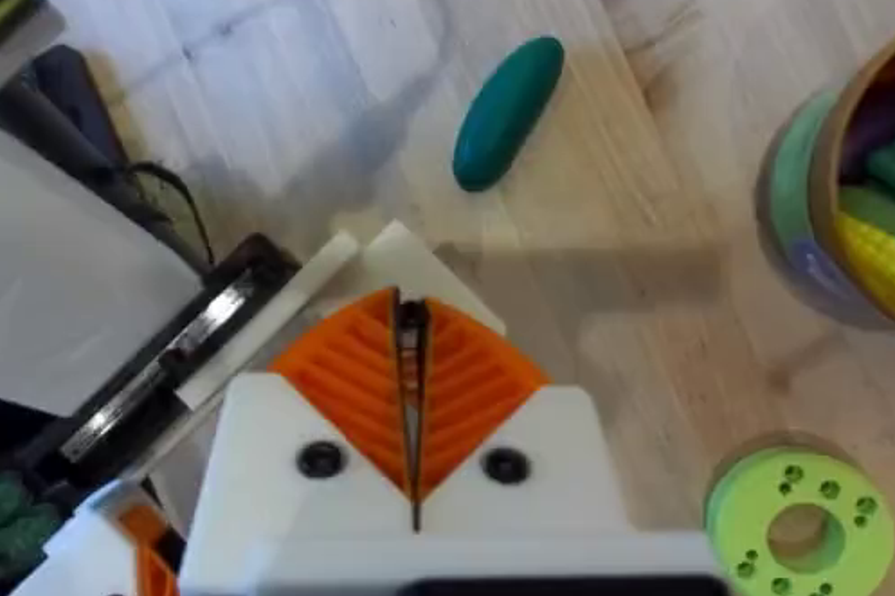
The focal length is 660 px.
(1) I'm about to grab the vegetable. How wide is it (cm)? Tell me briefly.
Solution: About 3.5 centimeters across.
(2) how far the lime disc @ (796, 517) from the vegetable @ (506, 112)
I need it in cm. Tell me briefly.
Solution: It comes to 27.1 centimeters.
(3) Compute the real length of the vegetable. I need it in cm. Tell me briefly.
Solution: About 8.9 centimeters, I think.
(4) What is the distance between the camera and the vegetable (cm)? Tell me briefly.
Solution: Close to 34.1 centimeters.
